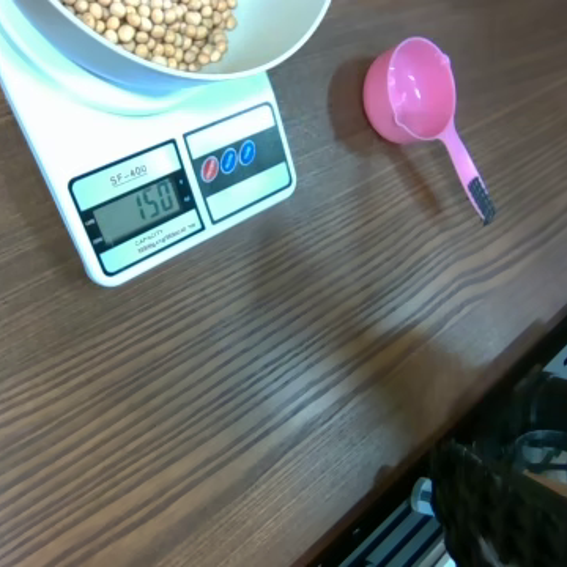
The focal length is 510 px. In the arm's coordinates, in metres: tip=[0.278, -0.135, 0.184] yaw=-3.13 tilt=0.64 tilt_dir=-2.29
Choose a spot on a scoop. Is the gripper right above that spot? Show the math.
Scoop: pixel (411, 101)
Going straight down, the gripper lands at: (38, 348)
Gap right in the picture ≈ 0.272 m
Gap up in the picture ≈ 0.179 m
Picture right, in the arm's axes = (cos(yaw), sin(yaw)) = (cos(-3.13), sin(-3.13)) = (-1.000, -0.012)
Picture up, in the arm's axes = (-sin(yaw), cos(yaw)) = (0.012, -1.000)
Move = gap right · picture right + gap up · picture up = 0.272 · (-1.000, -0.012) + 0.179 · (0.012, -1.000) = (-0.270, -0.182) m
Goal = tip + move = (0.278, -0.135) + (-0.270, -0.182) = (0.008, -0.317) m
Length of the move = √((-0.270)² + (-0.182)²) = 0.326 m
Lined up (within 0.02 m)? 0.326 ≥ 0.02, so no
